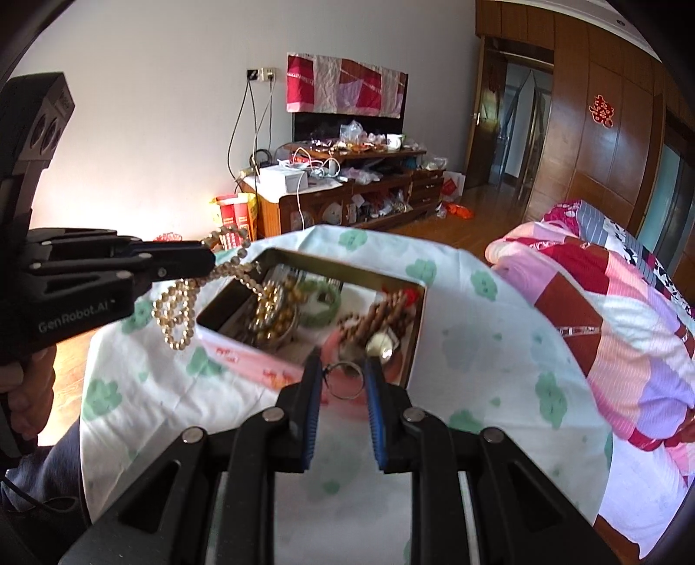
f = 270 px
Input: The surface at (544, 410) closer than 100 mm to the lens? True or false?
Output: false
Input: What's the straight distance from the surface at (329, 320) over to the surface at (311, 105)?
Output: 1377 mm
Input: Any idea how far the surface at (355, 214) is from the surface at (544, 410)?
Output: 1472 mm
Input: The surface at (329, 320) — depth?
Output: 286 mm
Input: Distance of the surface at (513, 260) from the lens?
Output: 525 mm
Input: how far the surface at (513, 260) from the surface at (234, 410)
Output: 623 mm
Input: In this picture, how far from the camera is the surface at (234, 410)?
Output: 204 mm
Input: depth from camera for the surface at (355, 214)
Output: 1529 mm
